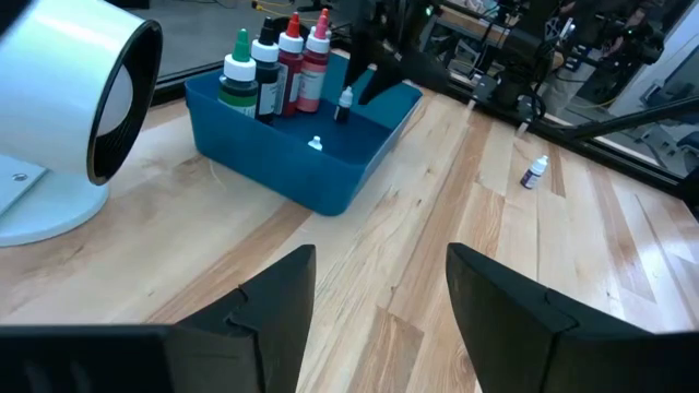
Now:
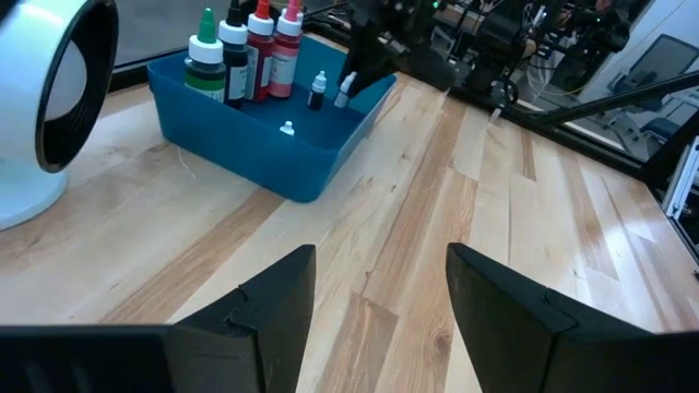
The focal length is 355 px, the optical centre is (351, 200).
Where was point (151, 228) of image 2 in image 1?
[185, 238]
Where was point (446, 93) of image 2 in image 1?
[471, 107]
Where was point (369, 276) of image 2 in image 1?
[395, 291]
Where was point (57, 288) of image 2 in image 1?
[98, 294]
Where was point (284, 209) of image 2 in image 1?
[311, 221]
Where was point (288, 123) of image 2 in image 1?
[316, 138]
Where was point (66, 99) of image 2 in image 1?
[114, 116]
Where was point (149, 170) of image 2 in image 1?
[183, 183]
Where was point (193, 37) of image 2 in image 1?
[228, 56]
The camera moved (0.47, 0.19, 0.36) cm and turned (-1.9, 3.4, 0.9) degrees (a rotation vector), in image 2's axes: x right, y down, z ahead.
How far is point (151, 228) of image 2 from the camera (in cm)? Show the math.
Match in image 1: (185, 238)
Lens distortion: small
Corrected for the turn = (185, 238) rotated by (1.9, -3.4, -0.9) degrees = (160, 230)
Parallax in x = 160 - 151 = 9 px, too small to triangulate
Depth by eye ~ 26.2 cm
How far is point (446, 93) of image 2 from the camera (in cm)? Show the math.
Match in image 1: (471, 107)
Lens distortion: small
Corrected for the turn = (471, 107) rotated by (1.9, -3.4, -0.9) degrees = (447, 94)
Parallax in x = 447 - 446 = 1 px, too small to triangulate
Depth by eye ~ 70.9 cm
